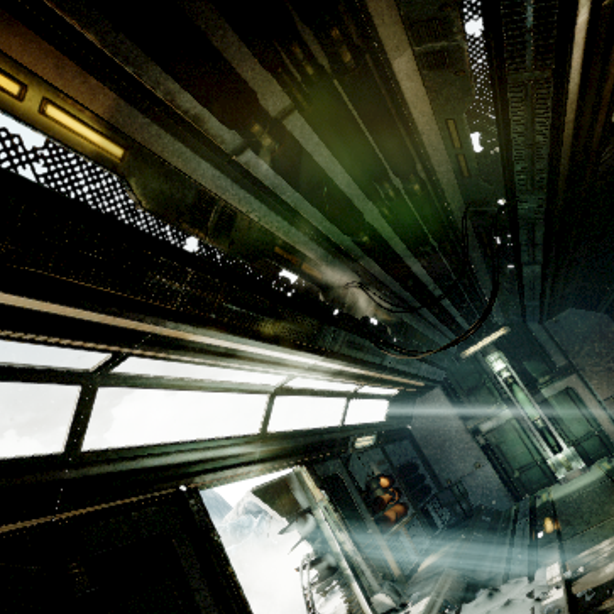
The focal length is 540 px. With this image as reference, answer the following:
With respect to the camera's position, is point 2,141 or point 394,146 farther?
point 394,146

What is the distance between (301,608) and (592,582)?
47.3 ft

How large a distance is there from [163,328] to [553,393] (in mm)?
14660

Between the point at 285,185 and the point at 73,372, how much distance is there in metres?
2.54

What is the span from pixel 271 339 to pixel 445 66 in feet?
10.7

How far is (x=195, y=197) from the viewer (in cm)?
417

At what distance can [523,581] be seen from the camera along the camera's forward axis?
8.25 meters

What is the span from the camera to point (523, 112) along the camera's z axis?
474 centimetres

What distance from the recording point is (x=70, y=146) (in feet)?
10.1

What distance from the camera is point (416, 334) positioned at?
39.9 feet

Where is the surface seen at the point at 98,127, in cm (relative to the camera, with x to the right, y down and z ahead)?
(-125, -107, 321)

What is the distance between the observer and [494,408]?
16732mm

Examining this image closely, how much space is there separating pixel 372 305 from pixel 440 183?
293cm

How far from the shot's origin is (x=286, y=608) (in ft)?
62.9

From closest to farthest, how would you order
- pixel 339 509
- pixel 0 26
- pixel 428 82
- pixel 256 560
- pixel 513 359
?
pixel 0 26 < pixel 428 82 < pixel 339 509 < pixel 513 359 < pixel 256 560

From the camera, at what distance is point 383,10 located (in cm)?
357

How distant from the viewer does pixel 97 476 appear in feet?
16.1

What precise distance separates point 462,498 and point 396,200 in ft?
38.9

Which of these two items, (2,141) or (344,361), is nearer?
(2,141)

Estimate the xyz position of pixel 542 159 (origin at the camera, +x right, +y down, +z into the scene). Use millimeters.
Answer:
(2423, -1524, 5628)

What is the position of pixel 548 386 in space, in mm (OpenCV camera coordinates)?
(7189, 2365, 16266)

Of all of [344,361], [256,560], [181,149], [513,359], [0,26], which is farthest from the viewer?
[256,560]

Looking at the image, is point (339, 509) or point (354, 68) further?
point (339, 509)
